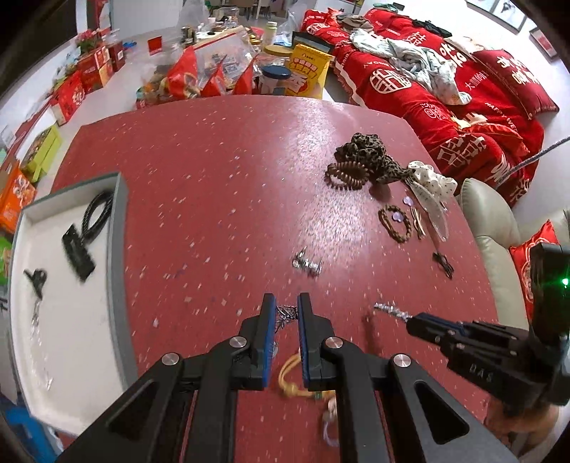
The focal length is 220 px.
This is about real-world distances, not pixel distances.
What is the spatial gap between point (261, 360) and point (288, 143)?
30.4 cm

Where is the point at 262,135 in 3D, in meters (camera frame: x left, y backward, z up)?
(0.037, -0.302, 0.163)

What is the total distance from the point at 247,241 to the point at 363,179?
184 millimetres

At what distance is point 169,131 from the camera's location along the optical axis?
0.27 m

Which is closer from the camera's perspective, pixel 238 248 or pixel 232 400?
pixel 232 400

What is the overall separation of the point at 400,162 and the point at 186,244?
0.38 metres

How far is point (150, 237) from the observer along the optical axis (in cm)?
20.7

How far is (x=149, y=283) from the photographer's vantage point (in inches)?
7.41

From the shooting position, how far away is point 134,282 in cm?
18.4

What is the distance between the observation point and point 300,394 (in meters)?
0.17

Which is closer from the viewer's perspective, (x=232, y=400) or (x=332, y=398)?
(x=232, y=400)

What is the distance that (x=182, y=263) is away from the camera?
0.20 m

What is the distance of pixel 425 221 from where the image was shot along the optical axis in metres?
0.31

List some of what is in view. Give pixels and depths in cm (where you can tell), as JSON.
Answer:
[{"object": "white tray", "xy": [119, 249], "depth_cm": 18.2}, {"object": "black clip", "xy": [78, 251]}]

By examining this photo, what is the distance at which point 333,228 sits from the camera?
0.849ft

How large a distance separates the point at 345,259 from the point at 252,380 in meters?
0.20

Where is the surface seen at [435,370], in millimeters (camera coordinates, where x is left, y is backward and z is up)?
(-200, -208, -171)
